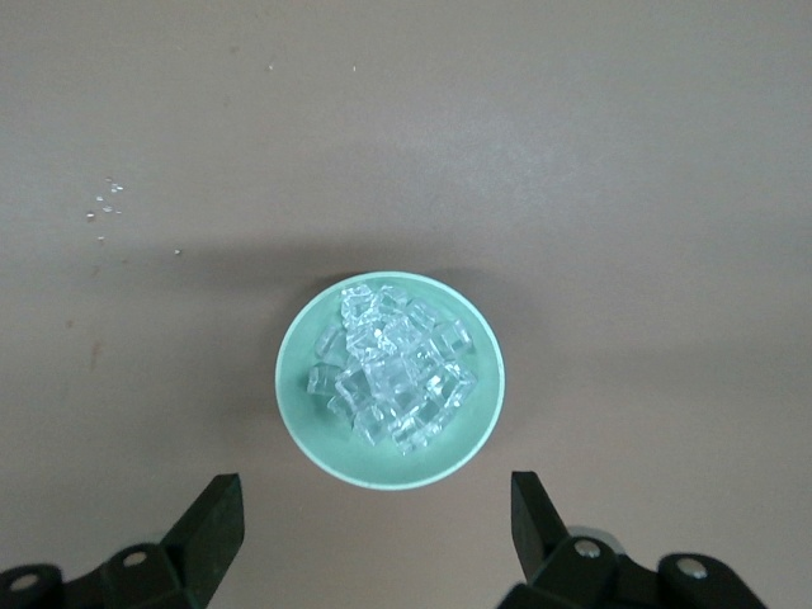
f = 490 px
How much reach is still needed along the approach axis to get level with the ice near x=395, y=376? I need it in cm. Digits only. 15.1
How far forward is the bowl near x=306, y=424, measured from the fingertips along where the gripper points? I need it in cm. Digits only. 14.0
Is it a move to the right to line the TCP up with the bowl near x=306, y=424? Return a boolean. false
